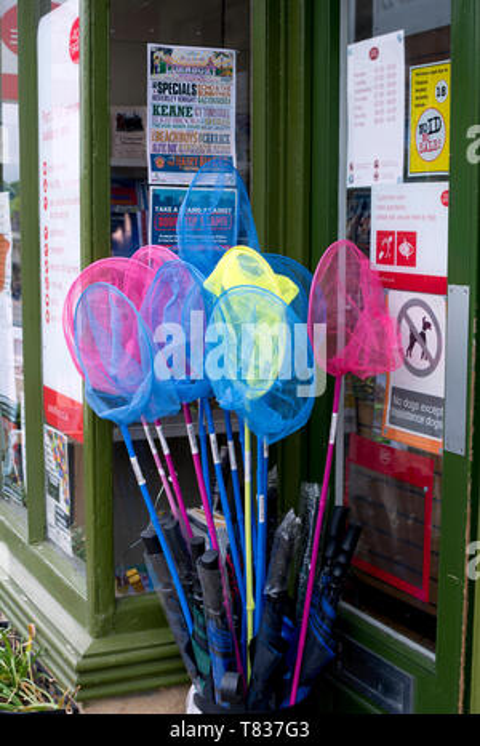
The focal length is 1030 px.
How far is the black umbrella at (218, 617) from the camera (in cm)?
242.8
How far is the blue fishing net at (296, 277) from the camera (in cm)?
261.1
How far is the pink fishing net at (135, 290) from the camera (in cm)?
260.4
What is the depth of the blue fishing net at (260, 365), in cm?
229.7
